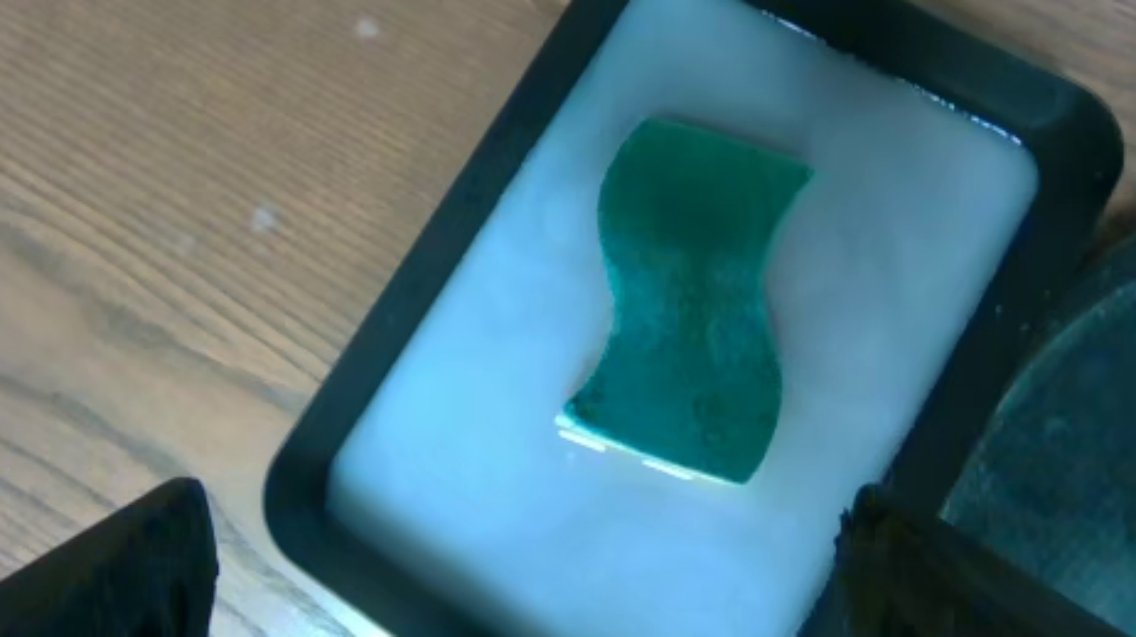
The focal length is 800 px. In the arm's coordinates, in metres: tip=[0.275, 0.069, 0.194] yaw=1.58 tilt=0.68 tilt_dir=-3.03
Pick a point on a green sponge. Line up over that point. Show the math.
Green sponge: pixel (677, 399)
Spot straight below the gripper: (569, 454)
Error right in the image ≈ 0.036 m
Error up in the image ≈ 0.019 m
Image right, in the arm's axes = (cos(yaw), sin(yaw)) = (cos(1.58), sin(1.58)) = (-0.009, 1.000)
Image up, in the arm's axes = (-sin(yaw), cos(yaw)) = (-1.000, -0.009)
Move = error right × image right + error up × image up = 0.036 × (-0.009, 1.000) + 0.019 × (-1.000, -0.009) = (-0.019, 0.036) m
Goal = tip + move = (0.275, 0.069) + (-0.019, 0.036) = (0.256, 0.105) m
Length of the move = √((-0.019)² + 0.036²) = 0.041 m
Lined up before the move (within 0.02 m)? 0.041 ≥ 0.02, so no
